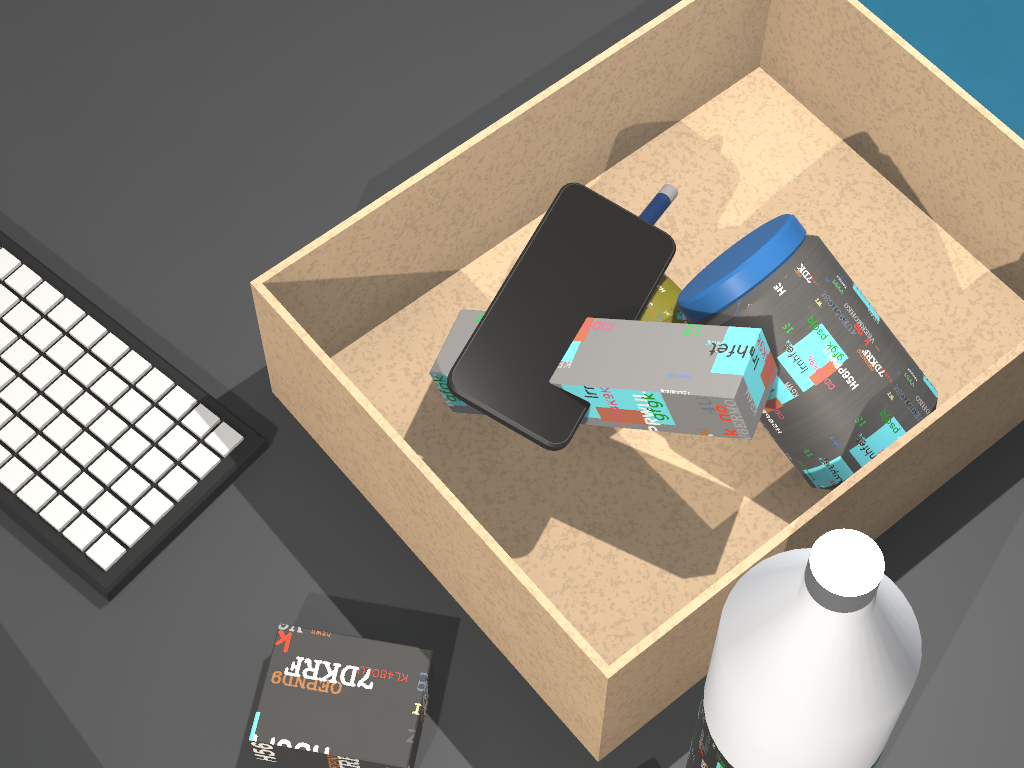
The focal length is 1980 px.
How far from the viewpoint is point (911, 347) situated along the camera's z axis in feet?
3.956

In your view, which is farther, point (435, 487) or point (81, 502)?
point (81, 502)

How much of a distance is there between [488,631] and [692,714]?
0.398 feet

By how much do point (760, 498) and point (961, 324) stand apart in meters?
0.177

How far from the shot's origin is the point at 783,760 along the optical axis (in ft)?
2.864

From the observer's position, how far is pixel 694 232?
124.8 centimetres

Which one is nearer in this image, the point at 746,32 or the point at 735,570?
the point at 735,570

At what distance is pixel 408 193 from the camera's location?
3.693ft

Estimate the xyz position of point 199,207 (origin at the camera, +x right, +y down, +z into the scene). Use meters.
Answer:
(-0.198, -0.112, 1.260)

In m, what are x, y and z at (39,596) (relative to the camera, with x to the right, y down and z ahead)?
(-0.268, 0.120, 1.124)

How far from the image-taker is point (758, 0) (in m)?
1.247

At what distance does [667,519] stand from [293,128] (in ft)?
1.205

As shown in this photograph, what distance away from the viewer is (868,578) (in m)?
0.790

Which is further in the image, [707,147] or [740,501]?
[707,147]

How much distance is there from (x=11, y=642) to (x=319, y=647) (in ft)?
0.586

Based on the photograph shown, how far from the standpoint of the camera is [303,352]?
3.552ft

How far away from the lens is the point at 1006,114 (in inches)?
86.78
